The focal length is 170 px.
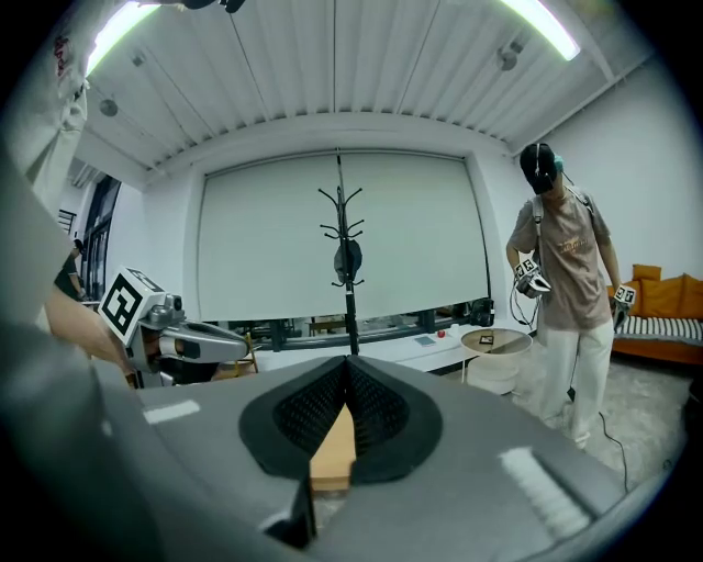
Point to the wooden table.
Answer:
[334, 447]

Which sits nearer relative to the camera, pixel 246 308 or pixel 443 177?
pixel 246 308

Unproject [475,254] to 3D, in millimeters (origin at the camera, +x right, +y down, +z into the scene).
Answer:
(1509, -214, 1693)

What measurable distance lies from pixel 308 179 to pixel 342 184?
0.376 meters

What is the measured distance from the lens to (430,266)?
1637 millimetres

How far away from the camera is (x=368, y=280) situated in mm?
1585

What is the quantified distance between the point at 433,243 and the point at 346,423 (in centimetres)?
172.2

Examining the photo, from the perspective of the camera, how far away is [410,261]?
5.329 feet

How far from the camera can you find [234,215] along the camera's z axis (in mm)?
1559

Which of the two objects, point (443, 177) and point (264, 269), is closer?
point (264, 269)

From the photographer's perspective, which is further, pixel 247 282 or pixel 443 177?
pixel 443 177

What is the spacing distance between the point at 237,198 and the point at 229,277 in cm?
89.0

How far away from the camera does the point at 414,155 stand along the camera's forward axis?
1.727 meters

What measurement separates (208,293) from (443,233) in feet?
8.796

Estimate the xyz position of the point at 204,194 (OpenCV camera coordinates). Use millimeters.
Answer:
(-1777, -955, 1551)

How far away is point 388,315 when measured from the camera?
5.187 feet

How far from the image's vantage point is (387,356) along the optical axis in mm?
1356

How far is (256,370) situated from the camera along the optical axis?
1121mm
